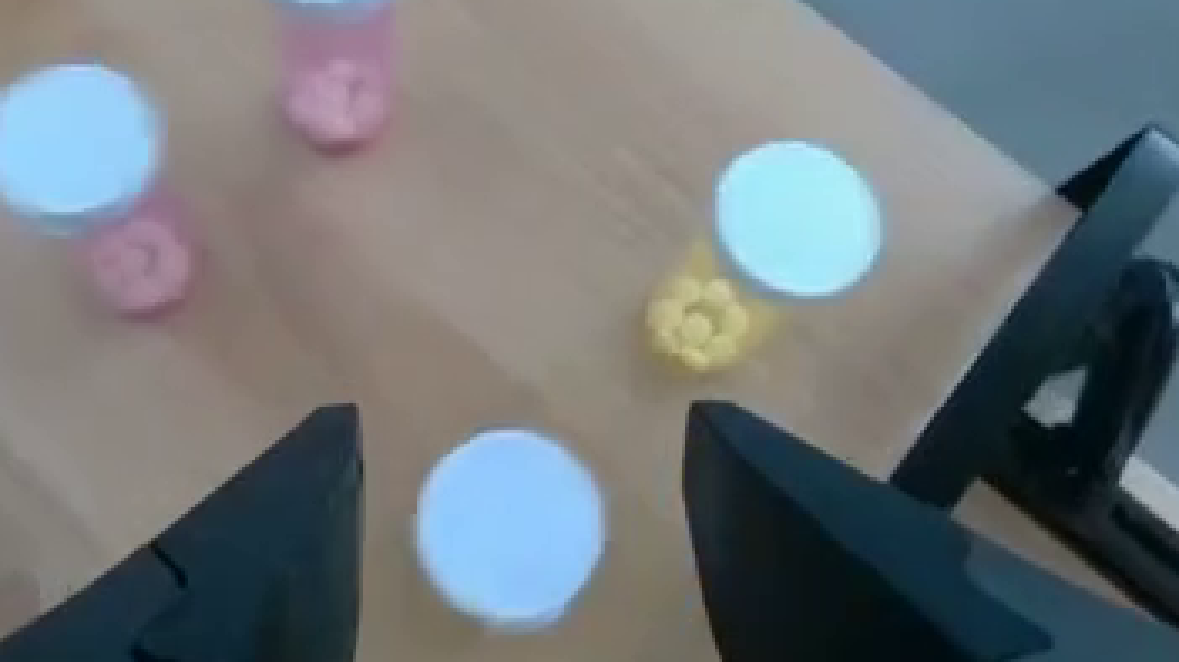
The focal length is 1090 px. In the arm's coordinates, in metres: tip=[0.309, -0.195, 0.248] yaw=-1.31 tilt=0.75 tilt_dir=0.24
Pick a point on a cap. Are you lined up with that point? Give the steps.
Cap: at (508, 505)
Spot straight below the gripper: (505, 522)
Error right in the picture ~ 0.001 m
Error up in the picture ~ 0.002 m
Picture right, in the arm's axes = (cos(yaw), sin(yaw)) = (cos(-1.31), sin(-1.31)) = (0.258, -0.966)
Picture up, in the arm's axes = (-sin(yaw), cos(yaw)) = (0.966, 0.258)
Move = error right * picture right + error up * picture up = 0.001 * (0.258, -0.966) + 0.002 * (0.966, 0.258) = (0.002, 0.000) m
Goal = tip + move = (0.309, -0.195) + (0.002, 0.000) = (0.311, -0.195) m
Length of the move = sqrt(0.002**2 + 0.000**2) = 0.002 m
Lined up (within 0.02 m)? 0.002 < 0.02, so yes
